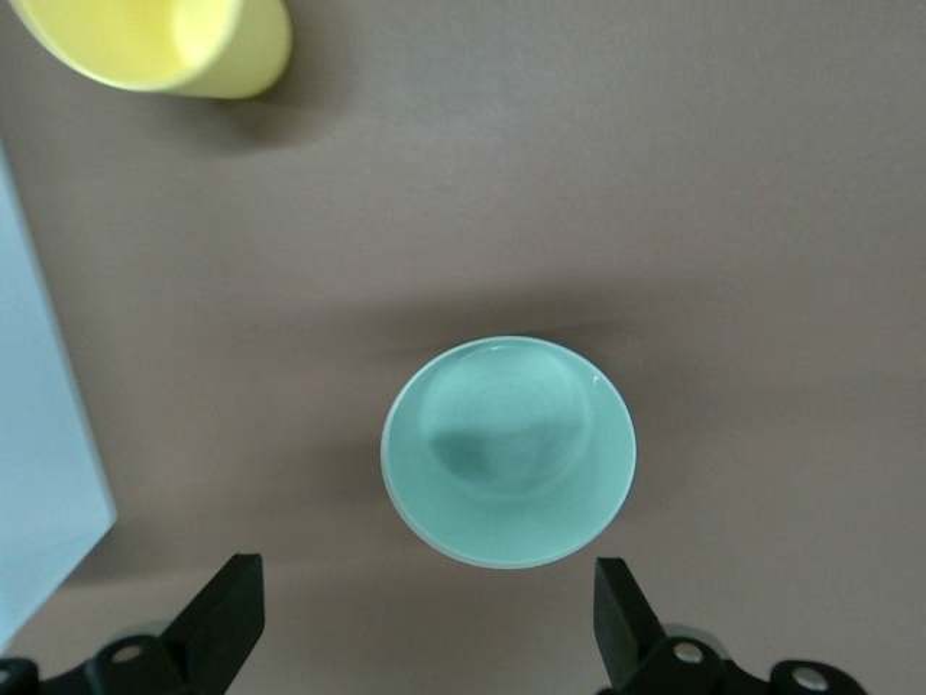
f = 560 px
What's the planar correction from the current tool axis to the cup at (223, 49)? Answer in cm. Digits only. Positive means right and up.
[-8.0, 17.1]
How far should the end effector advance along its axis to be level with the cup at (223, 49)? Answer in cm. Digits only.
5.7
